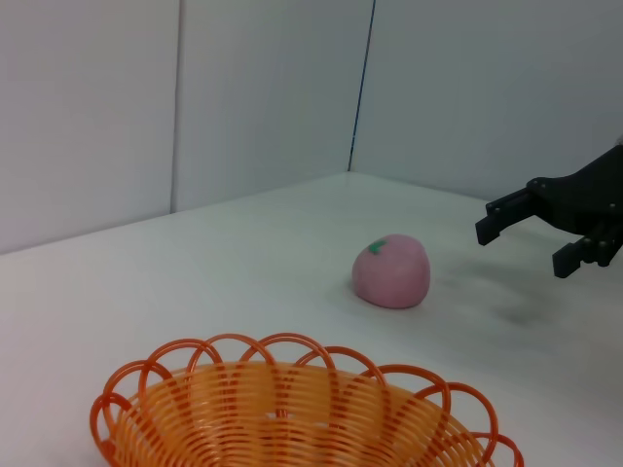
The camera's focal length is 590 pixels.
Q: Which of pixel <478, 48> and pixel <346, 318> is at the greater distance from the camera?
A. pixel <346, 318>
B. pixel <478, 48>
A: B
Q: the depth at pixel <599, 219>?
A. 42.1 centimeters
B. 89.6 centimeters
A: A
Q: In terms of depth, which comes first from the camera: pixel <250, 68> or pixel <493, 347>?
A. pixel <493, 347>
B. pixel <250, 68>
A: A
